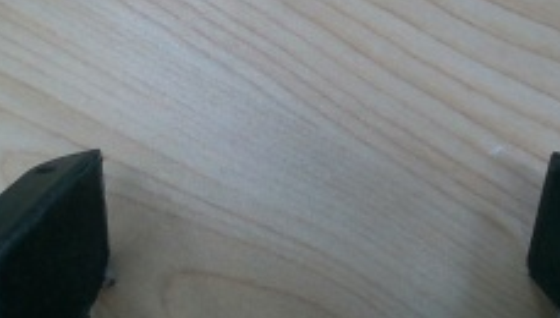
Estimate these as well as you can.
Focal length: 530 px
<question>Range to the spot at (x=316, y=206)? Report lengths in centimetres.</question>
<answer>About 10.7 cm</answer>
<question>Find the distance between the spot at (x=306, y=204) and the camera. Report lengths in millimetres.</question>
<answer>About 107 mm</answer>
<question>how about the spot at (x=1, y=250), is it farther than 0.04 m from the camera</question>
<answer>Yes</answer>
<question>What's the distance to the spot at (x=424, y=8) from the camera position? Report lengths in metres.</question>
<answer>About 0.132 m</answer>
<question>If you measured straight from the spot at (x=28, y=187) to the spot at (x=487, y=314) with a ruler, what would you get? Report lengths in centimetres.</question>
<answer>About 8.1 cm</answer>
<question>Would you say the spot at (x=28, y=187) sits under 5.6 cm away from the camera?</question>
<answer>No</answer>
